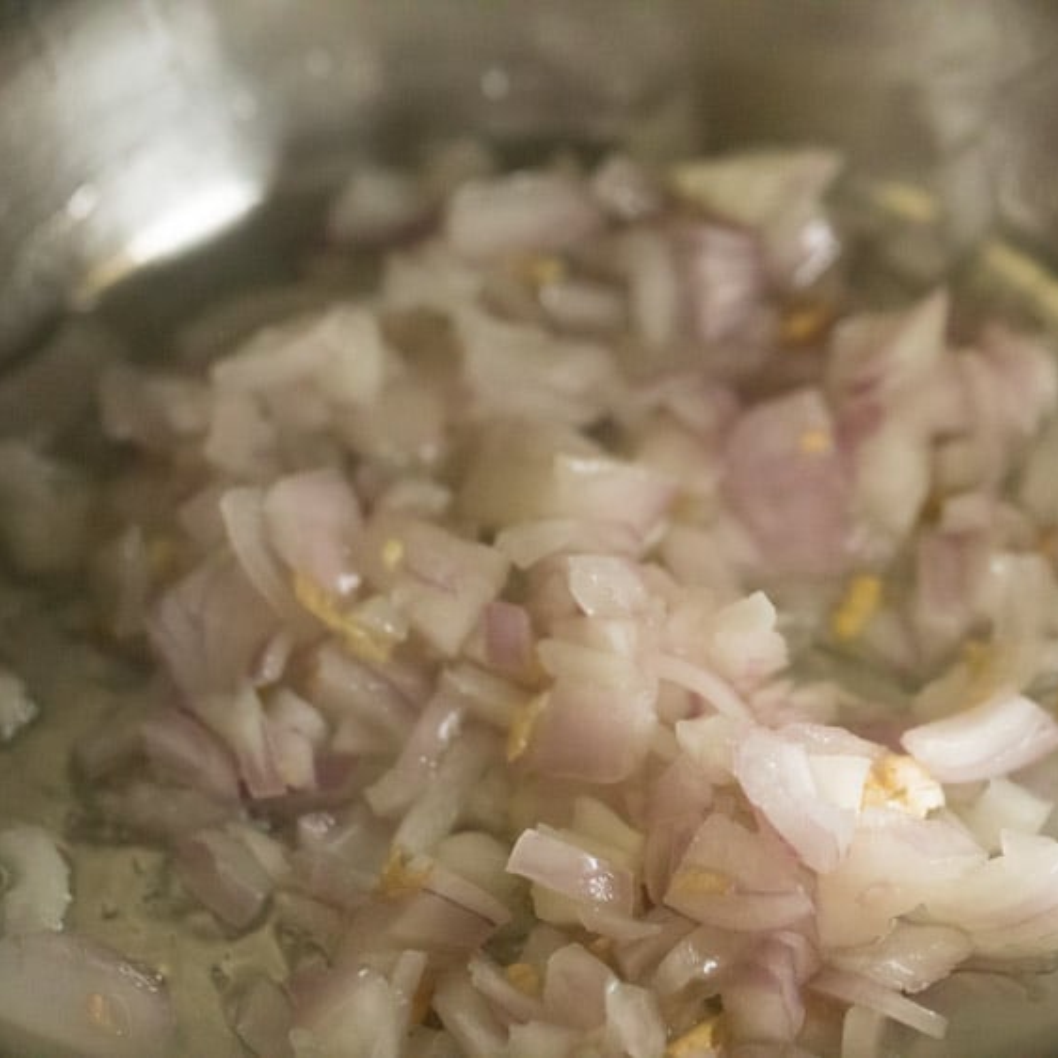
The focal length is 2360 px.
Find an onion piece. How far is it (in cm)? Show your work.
Position in the image: (791, 484)
Edge pixels: (772, 400), (814, 575)
Size in the image = sqrt((814 - 772)^2 + (575 - 400)^2) = 180 px
Physical size: about 1.5 cm
Distance from the camera = focal length * physical size / size in the image = 2360 * 1.5 / 180 = 19.7 cm
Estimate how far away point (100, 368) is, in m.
0.21
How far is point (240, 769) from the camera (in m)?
0.18
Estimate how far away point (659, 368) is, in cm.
20.8
